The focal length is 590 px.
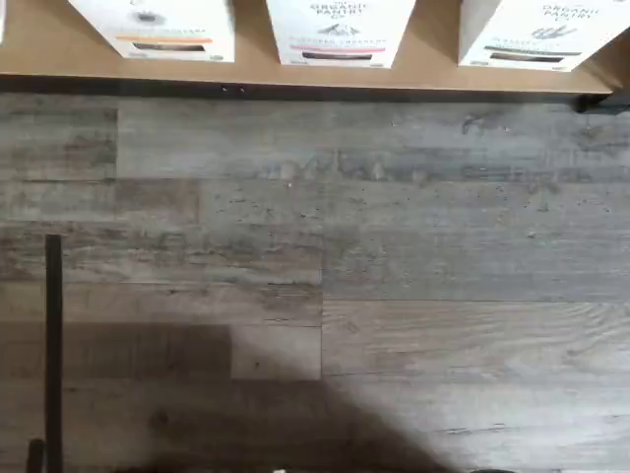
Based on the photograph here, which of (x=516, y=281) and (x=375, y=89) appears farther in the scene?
(x=516, y=281)

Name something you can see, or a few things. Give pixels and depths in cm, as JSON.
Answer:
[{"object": "tan shelf", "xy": [246, 61], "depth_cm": 64.5}, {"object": "white box", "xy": [537, 27], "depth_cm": 52.1}]

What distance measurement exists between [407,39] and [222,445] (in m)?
0.506

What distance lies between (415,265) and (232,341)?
0.236 metres

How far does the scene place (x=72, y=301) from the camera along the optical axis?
70.7cm

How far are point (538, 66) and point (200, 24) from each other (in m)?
0.350

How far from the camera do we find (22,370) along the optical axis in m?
0.705

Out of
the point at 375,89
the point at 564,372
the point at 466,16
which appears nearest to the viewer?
the point at 466,16

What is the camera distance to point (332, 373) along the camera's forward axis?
2.312 feet

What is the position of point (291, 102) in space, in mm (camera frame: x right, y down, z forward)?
(-38, -174, 717)

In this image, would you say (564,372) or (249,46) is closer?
(249,46)

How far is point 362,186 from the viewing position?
713 mm

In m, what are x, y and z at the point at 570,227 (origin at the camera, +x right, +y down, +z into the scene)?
(0.295, -0.024, 0.712)

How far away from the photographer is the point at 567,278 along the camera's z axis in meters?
0.710

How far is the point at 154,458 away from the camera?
2.305ft

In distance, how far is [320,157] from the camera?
2.343 feet

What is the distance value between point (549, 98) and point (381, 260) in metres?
0.267

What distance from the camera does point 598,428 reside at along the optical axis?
2.314 ft
